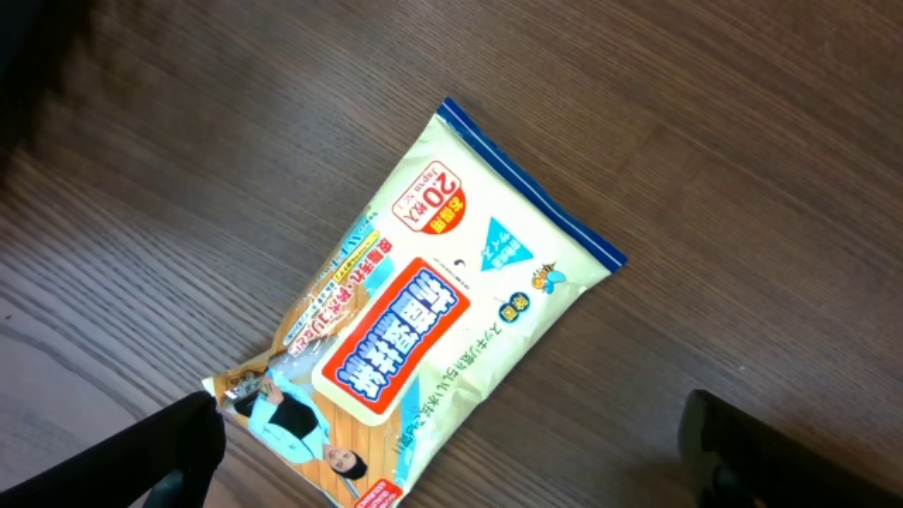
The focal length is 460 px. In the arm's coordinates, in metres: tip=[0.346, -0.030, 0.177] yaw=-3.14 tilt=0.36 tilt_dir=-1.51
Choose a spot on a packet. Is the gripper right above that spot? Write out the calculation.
Packet: pixel (462, 263)
Spot straight below the gripper: (453, 287)
Offset right in the picture: about 0.004 m
Offset up in the picture: about 0.014 m
Picture right, in the arm's axes = (cos(yaw), sin(yaw)) = (cos(-3.14), sin(-3.14)) = (-1.000, -0.002)
Picture up, in the arm's axes = (-sin(yaw), cos(yaw)) = (0.002, -1.000)
Move = offset right * picture right + offset up * picture up = 0.004 * (-1.000, -0.002) + 0.014 * (0.002, -1.000) = (-0.004, -0.014) m
New position = tip + move = (0.346, -0.030) + (-0.004, -0.014) = (0.342, -0.044) m
Length of the move = sqrt((-0.004)^2 + (-0.014)^2) = 0.015 m
Lined up (within 0.02 m)? 0.015 < 0.02, so yes
